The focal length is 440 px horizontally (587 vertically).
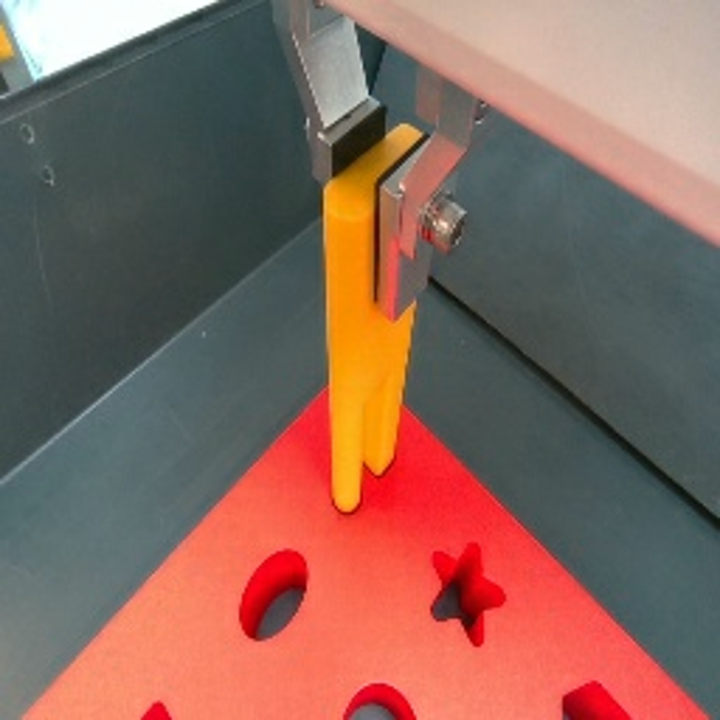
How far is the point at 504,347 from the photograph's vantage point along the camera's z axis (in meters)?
0.358

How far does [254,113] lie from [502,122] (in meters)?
0.198

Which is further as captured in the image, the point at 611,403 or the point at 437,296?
the point at 437,296

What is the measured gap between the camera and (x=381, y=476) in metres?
0.247

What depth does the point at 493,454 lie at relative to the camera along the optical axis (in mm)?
312

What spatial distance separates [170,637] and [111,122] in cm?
23.6

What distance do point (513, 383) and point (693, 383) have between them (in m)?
0.114

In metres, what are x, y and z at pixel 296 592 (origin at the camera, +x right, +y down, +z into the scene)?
(-0.033, 0.103, 0.258)

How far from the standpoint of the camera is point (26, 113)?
0.820 ft

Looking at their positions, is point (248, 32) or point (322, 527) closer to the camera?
point (322, 527)

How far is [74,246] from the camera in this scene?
285 mm

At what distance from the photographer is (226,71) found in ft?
1.055

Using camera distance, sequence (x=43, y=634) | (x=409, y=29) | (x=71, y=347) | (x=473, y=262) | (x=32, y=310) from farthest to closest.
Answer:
(x=473, y=262)
(x=71, y=347)
(x=32, y=310)
(x=43, y=634)
(x=409, y=29)

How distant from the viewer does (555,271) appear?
33.2 centimetres

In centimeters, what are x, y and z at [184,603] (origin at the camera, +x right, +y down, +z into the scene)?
(-8.2, 8.9, 21.3)

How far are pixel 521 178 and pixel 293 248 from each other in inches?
7.86

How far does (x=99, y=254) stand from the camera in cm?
29.7

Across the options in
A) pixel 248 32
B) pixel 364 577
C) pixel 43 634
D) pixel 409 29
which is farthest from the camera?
pixel 248 32

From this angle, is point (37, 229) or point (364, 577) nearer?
point (364, 577)

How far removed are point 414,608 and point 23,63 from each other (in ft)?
1.113

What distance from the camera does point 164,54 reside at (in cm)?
29.0

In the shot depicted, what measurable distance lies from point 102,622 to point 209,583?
8.8cm

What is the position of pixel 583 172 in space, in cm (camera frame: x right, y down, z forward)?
(17.1, -10.3, 32.1)
